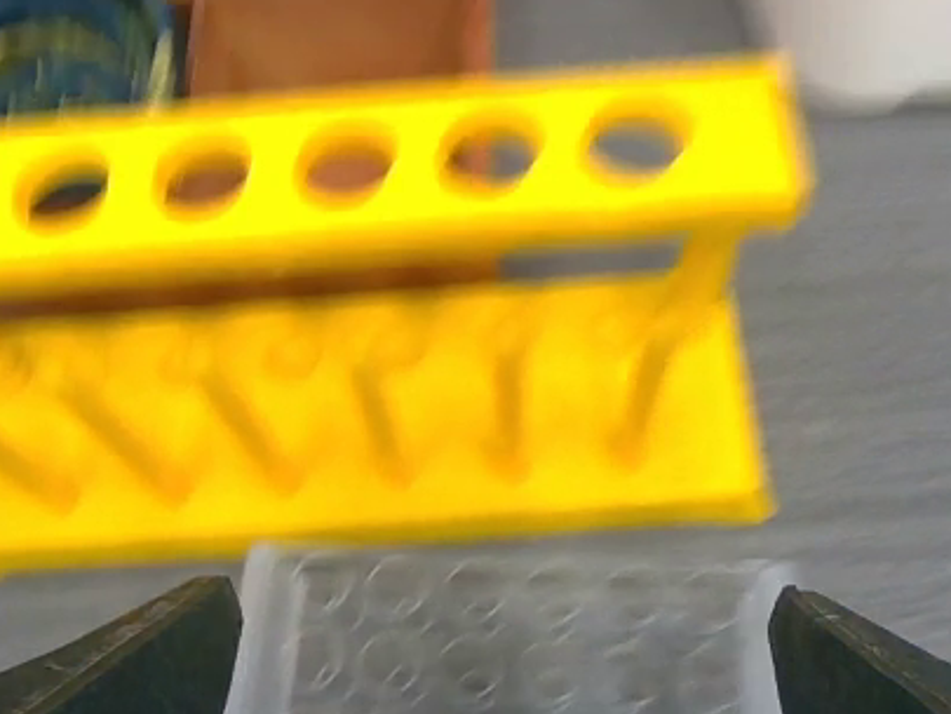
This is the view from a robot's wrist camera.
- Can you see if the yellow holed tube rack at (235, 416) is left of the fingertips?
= yes
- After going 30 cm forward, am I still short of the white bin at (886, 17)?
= no
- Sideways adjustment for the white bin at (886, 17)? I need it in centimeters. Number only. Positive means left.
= -11
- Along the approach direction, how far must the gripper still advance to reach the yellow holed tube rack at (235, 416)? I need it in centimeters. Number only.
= 7
